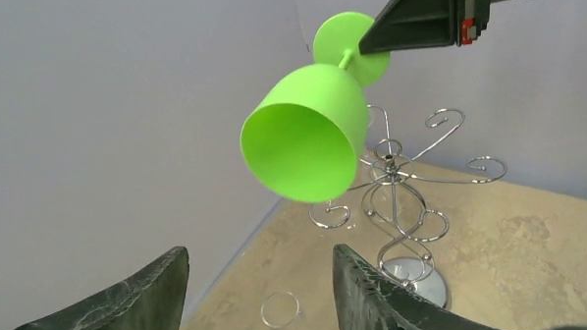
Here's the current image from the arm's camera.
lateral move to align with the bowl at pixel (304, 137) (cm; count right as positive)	2.7
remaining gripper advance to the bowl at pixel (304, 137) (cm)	13.9
